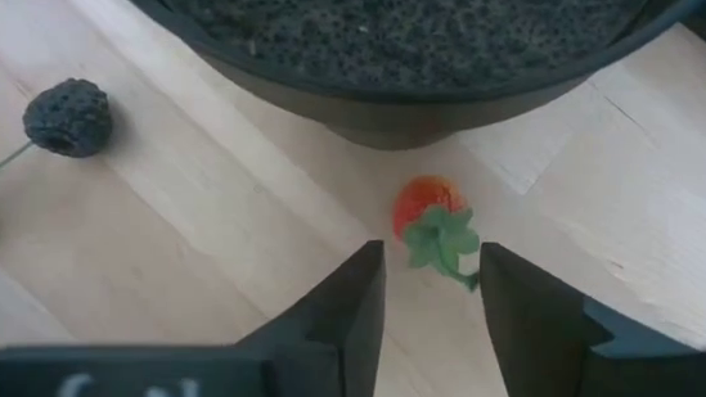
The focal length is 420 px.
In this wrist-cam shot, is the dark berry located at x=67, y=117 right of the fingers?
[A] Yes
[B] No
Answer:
B
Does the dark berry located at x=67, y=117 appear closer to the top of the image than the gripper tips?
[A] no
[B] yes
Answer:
B
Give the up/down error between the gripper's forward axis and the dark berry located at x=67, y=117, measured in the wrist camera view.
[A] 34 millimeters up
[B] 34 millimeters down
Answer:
A
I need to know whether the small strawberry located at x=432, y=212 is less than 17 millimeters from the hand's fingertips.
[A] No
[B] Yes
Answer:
A
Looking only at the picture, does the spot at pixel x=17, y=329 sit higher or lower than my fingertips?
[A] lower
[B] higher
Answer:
A
